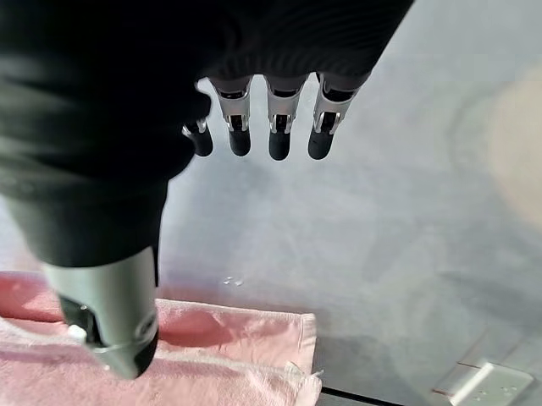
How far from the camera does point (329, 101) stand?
0.12 metres

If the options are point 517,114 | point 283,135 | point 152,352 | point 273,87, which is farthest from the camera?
point 517,114

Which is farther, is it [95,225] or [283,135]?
[283,135]

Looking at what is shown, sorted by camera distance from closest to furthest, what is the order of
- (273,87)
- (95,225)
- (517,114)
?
(95,225) < (273,87) < (517,114)

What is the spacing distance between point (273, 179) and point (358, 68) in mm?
183

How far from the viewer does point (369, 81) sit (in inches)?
9.32

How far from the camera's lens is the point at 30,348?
0.26 m

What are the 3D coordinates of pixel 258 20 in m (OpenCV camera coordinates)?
(0.000, -0.048, 0.065)

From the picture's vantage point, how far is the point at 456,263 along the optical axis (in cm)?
30.8

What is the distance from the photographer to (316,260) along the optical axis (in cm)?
30.7

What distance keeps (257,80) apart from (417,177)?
18.3 centimetres

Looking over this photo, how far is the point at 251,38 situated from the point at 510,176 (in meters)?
0.33

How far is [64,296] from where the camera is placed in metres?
0.07

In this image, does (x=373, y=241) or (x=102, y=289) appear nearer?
(x=102, y=289)

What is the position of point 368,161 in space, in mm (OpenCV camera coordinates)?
(110, -53, 264)

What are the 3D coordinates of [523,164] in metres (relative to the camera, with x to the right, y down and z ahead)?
(0.266, -0.051, 0.265)

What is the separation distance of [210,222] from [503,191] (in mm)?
307

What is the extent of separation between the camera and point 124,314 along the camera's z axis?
0.241ft

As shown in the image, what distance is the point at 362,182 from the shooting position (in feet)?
0.89

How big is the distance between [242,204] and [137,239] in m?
0.21

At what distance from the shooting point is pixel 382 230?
29.2 centimetres

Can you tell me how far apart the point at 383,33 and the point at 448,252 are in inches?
11.99

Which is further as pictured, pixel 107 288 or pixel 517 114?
pixel 517 114
